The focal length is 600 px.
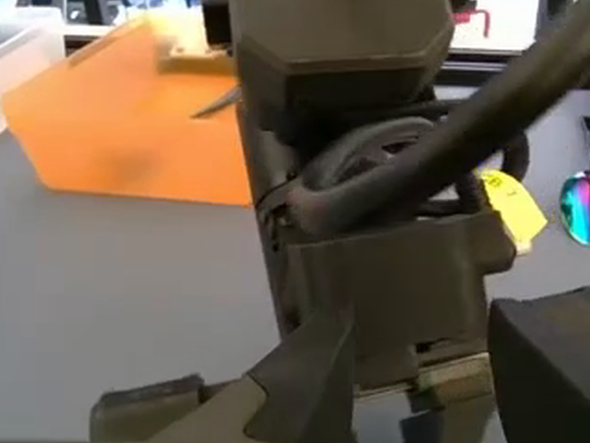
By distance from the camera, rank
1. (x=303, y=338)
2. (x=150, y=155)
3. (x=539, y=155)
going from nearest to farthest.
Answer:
1. (x=303, y=338)
2. (x=150, y=155)
3. (x=539, y=155)

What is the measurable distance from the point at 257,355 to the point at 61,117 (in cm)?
20.7

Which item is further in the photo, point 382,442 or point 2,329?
point 2,329

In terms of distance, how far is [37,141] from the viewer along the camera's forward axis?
1.351ft

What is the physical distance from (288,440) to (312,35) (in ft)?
0.39

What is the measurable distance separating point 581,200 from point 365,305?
0.29 metres

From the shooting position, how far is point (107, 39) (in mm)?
522

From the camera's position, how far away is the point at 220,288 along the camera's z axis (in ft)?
1.15

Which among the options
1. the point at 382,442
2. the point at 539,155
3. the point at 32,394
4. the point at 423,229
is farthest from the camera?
the point at 539,155

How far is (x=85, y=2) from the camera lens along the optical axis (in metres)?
2.20

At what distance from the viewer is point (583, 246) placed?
0.36 meters

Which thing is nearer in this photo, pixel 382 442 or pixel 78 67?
pixel 382 442

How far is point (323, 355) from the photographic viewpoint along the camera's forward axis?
81 millimetres

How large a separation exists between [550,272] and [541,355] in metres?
0.29

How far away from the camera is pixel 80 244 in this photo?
39.5 cm

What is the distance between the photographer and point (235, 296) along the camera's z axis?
0.34 metres

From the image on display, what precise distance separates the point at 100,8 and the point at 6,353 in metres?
2.13

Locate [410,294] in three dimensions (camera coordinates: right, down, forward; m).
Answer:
(0.029, 0.018, 0.147)

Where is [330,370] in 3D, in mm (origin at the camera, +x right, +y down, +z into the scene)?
(5, 19, 77)

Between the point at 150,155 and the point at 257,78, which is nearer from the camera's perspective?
the point at 257,78

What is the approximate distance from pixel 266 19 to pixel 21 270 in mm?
277

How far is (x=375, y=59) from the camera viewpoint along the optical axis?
0.15 metres

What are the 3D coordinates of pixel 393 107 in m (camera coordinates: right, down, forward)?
(0.028, -0.032, 0.164)
